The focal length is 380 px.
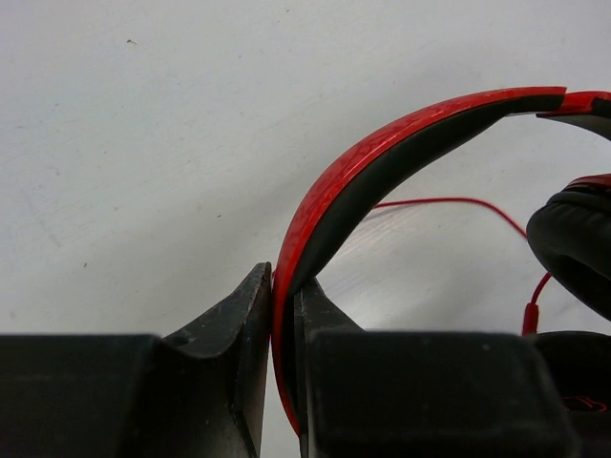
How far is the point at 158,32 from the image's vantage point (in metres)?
0.35

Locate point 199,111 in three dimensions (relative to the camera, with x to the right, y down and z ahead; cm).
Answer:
(-8.8, -10.8, 33.2)

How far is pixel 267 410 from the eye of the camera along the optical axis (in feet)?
0.90

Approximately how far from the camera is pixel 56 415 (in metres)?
0.03

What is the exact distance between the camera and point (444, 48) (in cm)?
34.4

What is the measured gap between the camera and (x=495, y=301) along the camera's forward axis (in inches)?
11.42

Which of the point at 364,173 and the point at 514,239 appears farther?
the point at 514,239

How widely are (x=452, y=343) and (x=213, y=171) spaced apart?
30.1cm

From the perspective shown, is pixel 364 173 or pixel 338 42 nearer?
pixel 364 173

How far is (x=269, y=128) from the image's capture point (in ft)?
1.07

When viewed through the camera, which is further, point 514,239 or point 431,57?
point 431,57

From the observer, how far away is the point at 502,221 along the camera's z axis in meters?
0.30

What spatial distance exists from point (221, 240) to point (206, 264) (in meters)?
0.02

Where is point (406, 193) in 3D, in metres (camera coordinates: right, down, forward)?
(0.090, -0.033, 0.312)

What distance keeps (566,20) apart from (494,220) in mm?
216

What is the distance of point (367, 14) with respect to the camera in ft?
1.16

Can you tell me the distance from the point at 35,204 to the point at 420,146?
32.7cm

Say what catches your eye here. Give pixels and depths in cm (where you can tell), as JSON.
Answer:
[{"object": "thin red cord", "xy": [451, 199]}, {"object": "black-and-red headband", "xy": [382, 153], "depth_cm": 11.0}]
